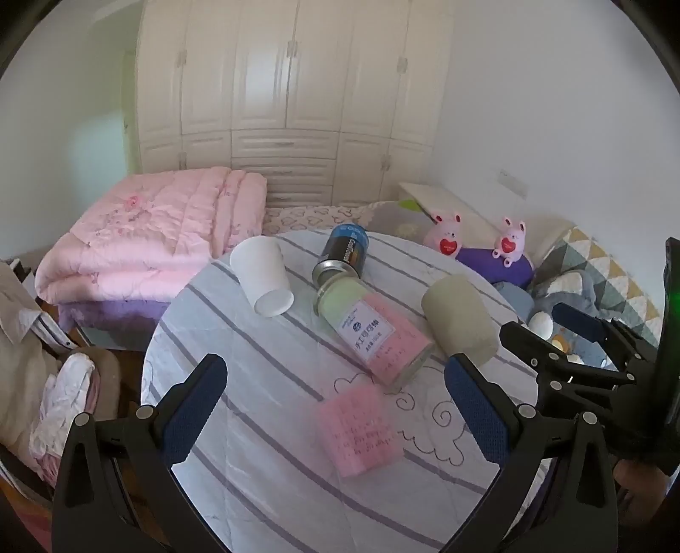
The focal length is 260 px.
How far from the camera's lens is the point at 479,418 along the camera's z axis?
72mm

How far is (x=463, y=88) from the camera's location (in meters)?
1.31

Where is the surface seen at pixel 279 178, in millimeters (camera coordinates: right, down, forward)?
(-408, -760, 1833)

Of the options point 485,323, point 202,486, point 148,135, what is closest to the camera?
point 202,486

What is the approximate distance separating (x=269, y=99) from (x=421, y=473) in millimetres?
1976

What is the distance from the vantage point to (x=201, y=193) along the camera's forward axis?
1.01m

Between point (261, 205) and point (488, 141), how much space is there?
4.533 ft

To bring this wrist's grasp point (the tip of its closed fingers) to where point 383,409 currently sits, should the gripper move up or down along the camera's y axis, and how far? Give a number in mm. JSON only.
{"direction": "down", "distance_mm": 69}

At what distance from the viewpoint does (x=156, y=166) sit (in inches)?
60.66

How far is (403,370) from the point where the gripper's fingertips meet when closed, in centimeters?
12.0

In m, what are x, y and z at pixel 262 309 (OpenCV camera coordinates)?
(-0.086, 0.037, 0.308)

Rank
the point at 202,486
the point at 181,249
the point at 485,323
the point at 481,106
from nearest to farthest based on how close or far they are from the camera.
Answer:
the point at 202,486 < the point at 485,323 < the point at 181,249 < the point at 481,106

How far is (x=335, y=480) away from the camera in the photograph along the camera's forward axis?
0.18 metres

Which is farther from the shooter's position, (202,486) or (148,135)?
(148,135)

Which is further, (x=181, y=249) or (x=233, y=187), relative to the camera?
(x=233, y=187)

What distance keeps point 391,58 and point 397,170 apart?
36.41 inches

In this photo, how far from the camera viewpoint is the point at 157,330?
0.28 meters

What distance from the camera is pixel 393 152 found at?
6.047 ft

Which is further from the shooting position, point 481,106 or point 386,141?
point 386,141

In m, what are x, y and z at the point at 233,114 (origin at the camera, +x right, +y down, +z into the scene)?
(-0.703, -1.153, 1.467)

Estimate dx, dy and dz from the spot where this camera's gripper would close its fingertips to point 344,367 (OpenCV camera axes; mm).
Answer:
(12, 61, 145)

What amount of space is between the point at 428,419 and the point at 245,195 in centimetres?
121.3

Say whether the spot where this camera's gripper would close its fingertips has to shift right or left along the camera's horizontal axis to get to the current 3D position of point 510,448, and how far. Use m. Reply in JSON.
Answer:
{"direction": "right", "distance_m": 0.052}

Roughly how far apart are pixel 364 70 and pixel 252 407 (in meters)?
2.01

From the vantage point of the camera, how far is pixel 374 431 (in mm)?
171

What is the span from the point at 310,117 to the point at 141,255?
4.885 ft

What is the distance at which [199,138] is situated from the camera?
1509mm
